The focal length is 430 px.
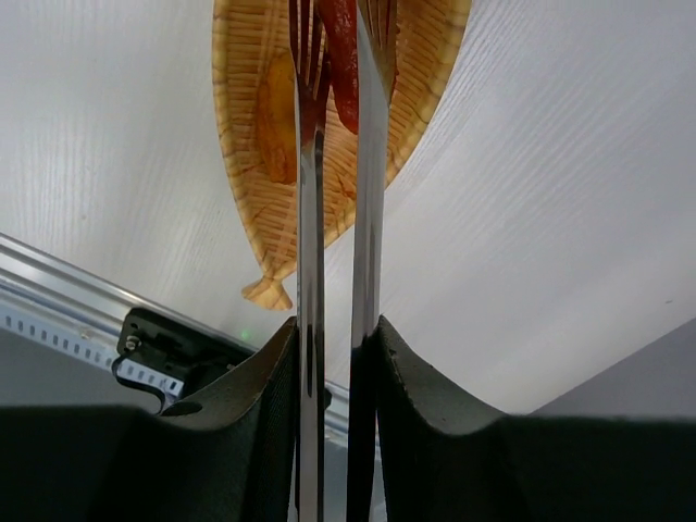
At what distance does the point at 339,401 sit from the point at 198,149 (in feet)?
0.879

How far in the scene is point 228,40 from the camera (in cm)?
19.3

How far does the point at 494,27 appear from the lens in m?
0.200

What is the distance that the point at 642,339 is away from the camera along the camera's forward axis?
12.27 inches

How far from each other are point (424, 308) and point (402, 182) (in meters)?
0.107

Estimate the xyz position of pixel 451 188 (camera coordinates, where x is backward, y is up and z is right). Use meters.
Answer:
(-0.255, 0.046, 0.062)

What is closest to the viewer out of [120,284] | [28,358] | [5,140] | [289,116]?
[289,116]

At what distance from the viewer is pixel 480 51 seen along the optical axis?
0.207m

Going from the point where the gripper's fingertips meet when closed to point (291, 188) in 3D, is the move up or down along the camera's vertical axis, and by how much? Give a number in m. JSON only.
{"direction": "up", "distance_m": 0.064}

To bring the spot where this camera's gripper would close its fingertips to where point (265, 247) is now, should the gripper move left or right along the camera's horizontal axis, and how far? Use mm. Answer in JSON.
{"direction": "left", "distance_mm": 45}

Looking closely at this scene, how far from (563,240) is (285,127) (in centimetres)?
18.4

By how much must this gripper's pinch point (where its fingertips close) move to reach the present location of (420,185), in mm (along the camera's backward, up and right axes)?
(-108, 68, 47)

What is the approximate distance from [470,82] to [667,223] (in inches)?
5.85

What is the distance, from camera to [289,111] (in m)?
0.213

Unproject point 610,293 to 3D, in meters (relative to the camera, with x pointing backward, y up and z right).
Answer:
(-0.288, -0.019, 0.179)

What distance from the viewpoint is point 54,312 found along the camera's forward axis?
1.246 feet

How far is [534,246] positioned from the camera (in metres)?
0.273

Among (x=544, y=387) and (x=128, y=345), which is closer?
(x=544, y=387)

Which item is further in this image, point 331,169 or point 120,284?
point 120,284

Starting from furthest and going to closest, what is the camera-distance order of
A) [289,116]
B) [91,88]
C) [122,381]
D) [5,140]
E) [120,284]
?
[122,381]
[120,284]
[5,140]
[91,88]
[289,116]

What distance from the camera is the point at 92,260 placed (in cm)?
33.7

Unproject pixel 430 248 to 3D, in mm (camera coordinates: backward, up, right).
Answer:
(-285, 11, 55)

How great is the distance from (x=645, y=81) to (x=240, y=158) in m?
0.207

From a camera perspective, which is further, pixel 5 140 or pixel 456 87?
pixel 5 140

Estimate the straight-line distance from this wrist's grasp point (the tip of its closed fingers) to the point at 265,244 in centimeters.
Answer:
11.8

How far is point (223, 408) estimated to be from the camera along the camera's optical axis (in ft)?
0.235
